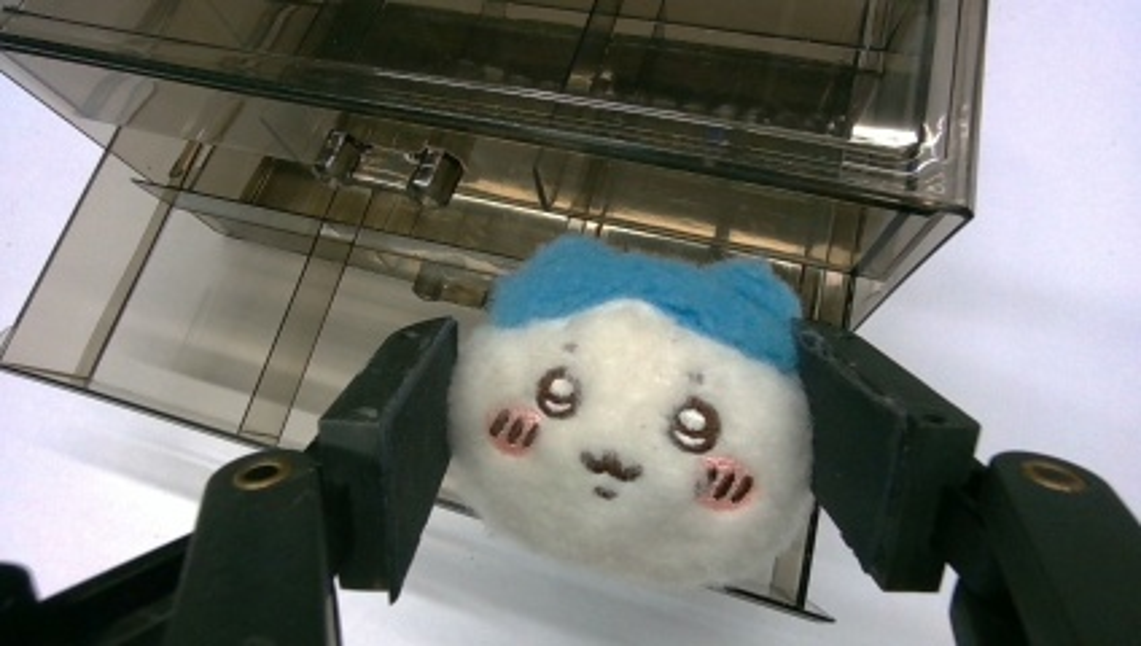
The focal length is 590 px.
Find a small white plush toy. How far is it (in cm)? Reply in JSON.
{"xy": [633, 432], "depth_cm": 7.8}
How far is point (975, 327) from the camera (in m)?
0.19
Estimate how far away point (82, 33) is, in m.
0.14
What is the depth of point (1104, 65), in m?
0.22
